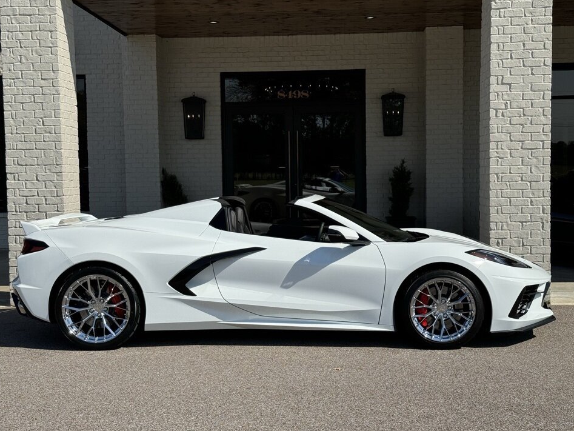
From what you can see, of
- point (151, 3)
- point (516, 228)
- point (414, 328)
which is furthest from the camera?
point (151, 3)

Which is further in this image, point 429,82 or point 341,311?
point 429,82

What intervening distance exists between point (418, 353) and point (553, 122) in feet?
28.8

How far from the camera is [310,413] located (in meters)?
4.32

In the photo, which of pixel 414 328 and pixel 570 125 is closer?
pixel 414 328

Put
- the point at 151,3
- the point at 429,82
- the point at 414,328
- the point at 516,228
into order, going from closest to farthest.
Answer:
the point at 414,328, the point at 516,228, the point at 151,3, the point at 429,82

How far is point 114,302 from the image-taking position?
19.8 feet

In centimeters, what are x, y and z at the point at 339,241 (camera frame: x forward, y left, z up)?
(607, -45, -22)

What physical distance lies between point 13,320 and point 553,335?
5.22 m

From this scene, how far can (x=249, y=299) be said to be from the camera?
235 inches

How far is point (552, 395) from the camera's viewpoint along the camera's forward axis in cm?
463

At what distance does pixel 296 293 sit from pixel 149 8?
22.1 feet

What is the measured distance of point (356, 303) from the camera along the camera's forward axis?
5.93 m

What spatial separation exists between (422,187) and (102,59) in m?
6.61

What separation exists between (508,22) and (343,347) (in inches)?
166

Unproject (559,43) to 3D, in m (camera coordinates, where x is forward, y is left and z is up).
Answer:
(12.87, -4.90, 3.09)

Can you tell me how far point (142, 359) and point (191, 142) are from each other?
845cm

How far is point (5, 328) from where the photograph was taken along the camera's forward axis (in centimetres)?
690

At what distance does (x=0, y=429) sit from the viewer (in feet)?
13.5

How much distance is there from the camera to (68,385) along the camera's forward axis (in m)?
4.99

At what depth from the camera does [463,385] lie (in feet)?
16.0

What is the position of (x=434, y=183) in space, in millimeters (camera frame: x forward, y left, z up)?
(12978, -2688, 573)

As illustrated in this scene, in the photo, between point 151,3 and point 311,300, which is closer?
point 311,300
